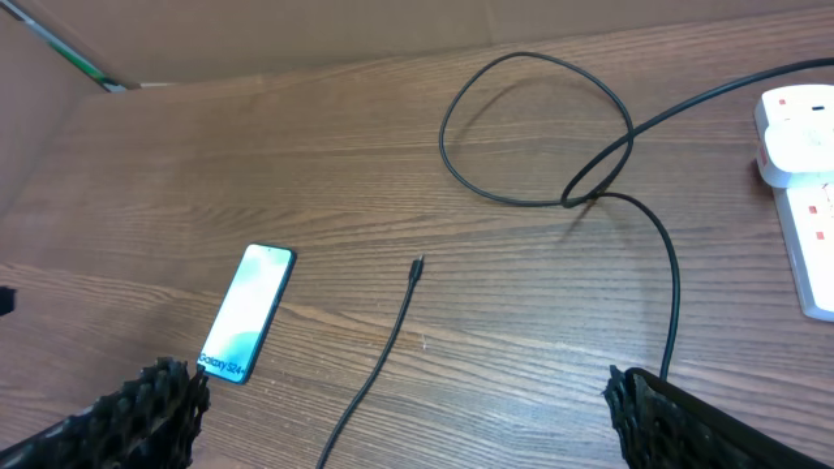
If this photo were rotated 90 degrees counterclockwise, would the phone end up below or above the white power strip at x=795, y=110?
Below.
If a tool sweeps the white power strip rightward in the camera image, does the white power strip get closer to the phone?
No.
